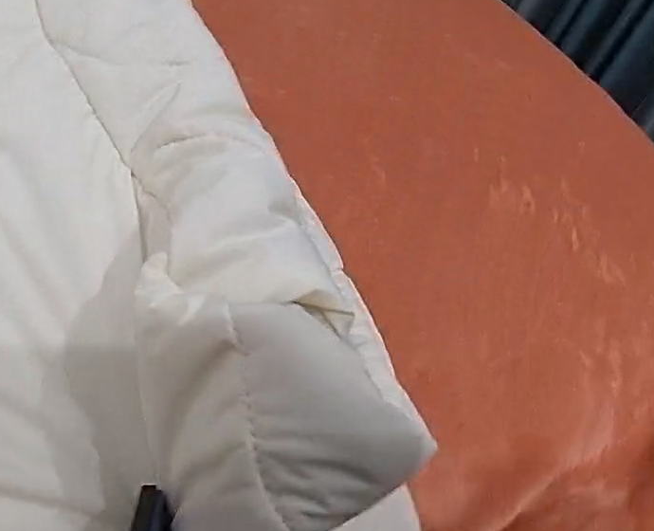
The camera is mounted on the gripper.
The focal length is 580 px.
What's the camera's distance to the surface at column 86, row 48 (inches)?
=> 6.3 in
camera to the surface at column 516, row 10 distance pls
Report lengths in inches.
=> 61.9 in
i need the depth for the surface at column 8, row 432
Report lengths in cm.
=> 12.1 cm
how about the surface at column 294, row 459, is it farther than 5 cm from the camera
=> yep
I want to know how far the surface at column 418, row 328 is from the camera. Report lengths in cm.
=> 32.5 cm
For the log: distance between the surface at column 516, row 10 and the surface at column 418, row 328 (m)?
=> 1.576 m
